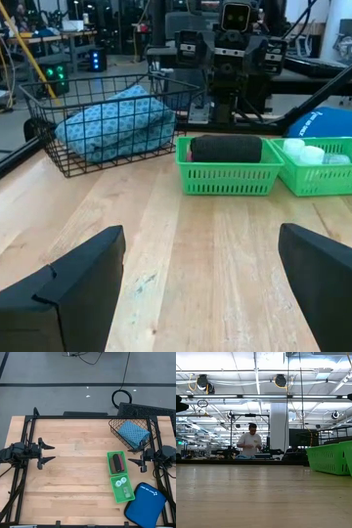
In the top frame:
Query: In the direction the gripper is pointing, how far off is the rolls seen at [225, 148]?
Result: 37.2 centimeters.
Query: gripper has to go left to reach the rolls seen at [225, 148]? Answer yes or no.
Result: No.
